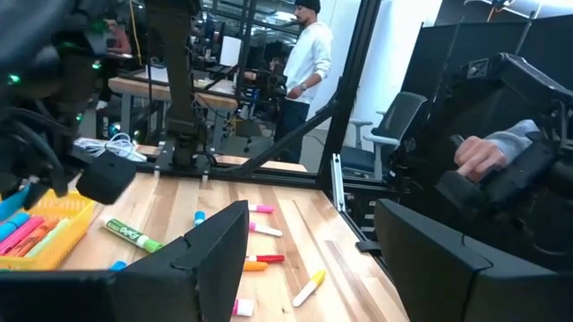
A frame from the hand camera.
Which direction, left or right, aligns the end effector with the orange marker near column 38, row 233? Reply in plain English.
Should be left.

I need to point straight at the green-capped marker near column 112, row 224. How much left/right, how much up/down? A rough figure will do. Reply in plain English.
28 cm to the left and 18 cm down.

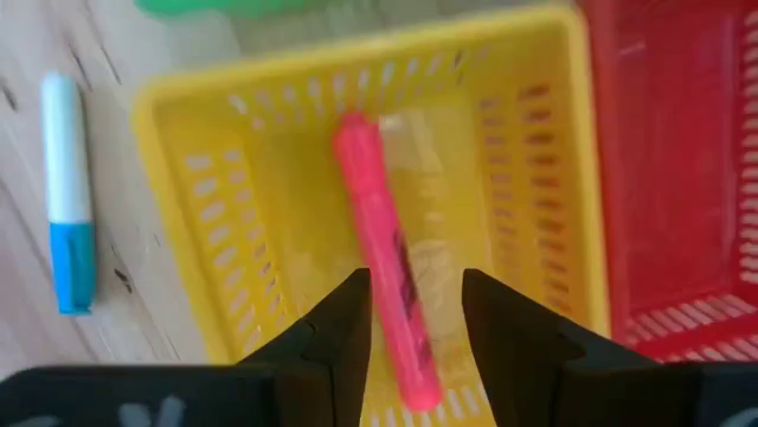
Which direction, left or right, aligns the end effector with the pink marker near column 359, row 138? Reply in plain English.
Should be left.

I need to point straight at the yellow bin near column 469, row 84. How much left/right, how much up/down? A rough figure will do. Reply in plain English.
2 cm to the right and 5 cm up.

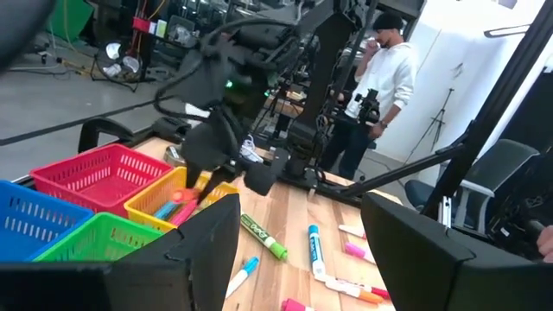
Which direction, left or right, aligns the end effector with the yellow bin near column 147, row 202? Reply in plain English.
Should be left.

I need to point straight at the green-capped marker near column 279, row 250. How much left/right, how much up/down? A rough figure will do. Reply in plain English.
1 cm to the left and 23 cm down.

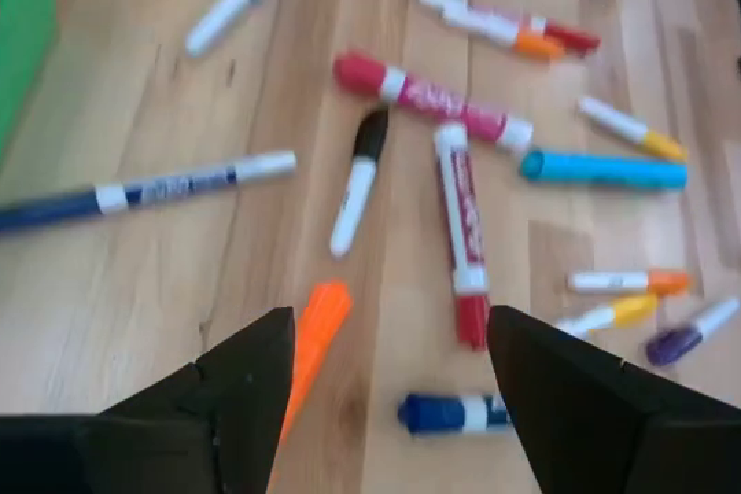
Which direction, left or right, aligns the end effector with the stubby orange plastic marker near column 330, row 306? Reply in plain English.
Should be left.

